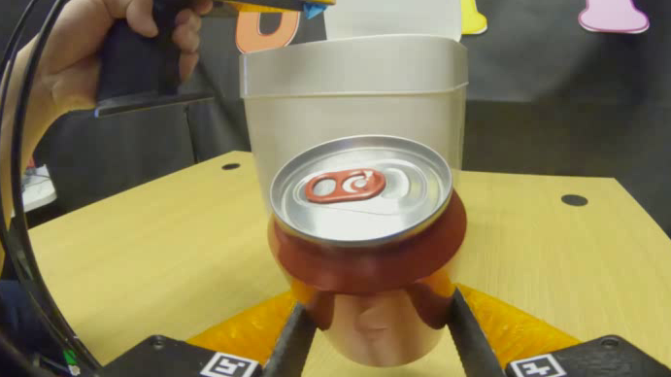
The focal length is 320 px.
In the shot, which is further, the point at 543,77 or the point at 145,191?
the point at 145,191

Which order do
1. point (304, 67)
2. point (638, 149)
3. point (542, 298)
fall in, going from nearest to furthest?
point (304, 67) < point (542, 298) < point (638, 149)

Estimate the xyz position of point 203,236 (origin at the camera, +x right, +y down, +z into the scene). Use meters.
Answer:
(-0.222, 0.094, 0.478)

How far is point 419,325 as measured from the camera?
0.338 ft

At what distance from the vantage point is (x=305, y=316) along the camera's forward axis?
0.12 m

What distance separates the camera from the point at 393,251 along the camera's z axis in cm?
7.9

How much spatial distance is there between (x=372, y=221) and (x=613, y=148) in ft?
2.27

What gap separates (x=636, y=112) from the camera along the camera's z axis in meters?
0.39

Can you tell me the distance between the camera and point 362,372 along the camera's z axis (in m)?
0.22

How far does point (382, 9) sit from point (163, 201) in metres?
0.61

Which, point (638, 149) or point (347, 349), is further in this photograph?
point (638, 149)

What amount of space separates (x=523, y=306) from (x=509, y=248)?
120 millimetres

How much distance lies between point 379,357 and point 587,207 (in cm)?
49.0

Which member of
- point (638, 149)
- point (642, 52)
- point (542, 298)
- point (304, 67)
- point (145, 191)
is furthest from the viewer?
point (145, 191)

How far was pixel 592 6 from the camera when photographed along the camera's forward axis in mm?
343

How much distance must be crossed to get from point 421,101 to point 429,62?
3.1 cm

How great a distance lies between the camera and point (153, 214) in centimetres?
56.5

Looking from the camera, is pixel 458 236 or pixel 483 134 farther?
pixel 483 134

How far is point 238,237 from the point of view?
0.47 metres

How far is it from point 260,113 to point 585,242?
17.16 inches

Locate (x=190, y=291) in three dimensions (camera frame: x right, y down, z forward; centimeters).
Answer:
(-18.8, 15.0, 34.3)

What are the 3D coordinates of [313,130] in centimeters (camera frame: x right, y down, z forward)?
(-1.8, -5.0, 23.5)

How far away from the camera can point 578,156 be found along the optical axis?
0.51 m
